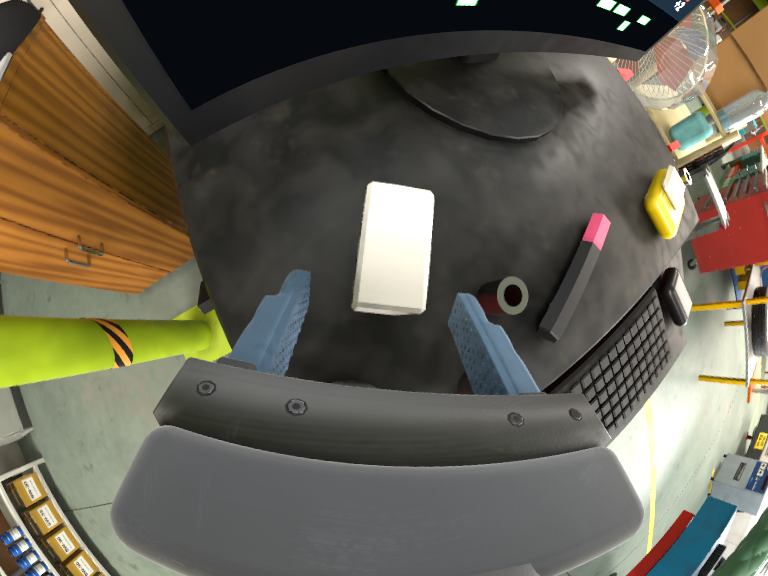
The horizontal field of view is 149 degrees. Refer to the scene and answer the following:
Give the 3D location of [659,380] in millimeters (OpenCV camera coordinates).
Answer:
(458, 154, 320)

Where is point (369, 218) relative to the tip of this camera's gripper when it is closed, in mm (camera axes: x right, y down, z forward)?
(-5, -34, -33)

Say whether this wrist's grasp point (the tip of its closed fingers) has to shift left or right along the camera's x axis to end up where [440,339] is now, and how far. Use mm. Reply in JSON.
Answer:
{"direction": "right", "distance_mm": 39}

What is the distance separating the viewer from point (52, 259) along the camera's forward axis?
44.0 cm

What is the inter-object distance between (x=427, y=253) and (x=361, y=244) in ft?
0.091

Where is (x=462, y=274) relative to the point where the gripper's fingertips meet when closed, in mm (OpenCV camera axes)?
(55, -15, 49)

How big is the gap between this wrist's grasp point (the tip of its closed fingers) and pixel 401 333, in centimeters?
4.8

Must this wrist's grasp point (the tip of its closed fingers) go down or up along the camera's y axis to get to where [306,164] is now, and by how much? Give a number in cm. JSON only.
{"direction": "up", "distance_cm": 9.5}

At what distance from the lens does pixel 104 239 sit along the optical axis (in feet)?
1.856

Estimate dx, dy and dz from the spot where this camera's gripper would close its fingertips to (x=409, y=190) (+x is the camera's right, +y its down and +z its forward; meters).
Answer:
(0.012, -0.048, -0.029)

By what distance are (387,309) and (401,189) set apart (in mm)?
52

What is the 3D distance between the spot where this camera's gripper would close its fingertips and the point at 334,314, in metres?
0.049

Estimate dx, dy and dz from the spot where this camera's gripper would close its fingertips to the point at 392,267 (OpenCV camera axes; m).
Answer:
(0.004, -0.014, -0.034)

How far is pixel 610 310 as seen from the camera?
8.54 inches

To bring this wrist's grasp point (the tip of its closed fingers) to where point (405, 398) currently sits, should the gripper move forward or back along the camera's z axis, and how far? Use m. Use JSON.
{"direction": "back", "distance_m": 0.089}

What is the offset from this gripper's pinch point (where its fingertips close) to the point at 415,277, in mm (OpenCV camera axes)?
(13, -10, -33)

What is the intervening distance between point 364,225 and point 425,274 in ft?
0.106

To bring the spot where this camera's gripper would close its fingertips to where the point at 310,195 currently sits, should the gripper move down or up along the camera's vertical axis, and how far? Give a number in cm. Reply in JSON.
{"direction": "up", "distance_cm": 7.0}

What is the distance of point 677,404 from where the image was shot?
53.05 inches

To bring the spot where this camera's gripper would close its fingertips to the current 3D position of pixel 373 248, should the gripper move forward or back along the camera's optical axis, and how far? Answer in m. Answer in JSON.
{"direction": "back", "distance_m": 0.034}
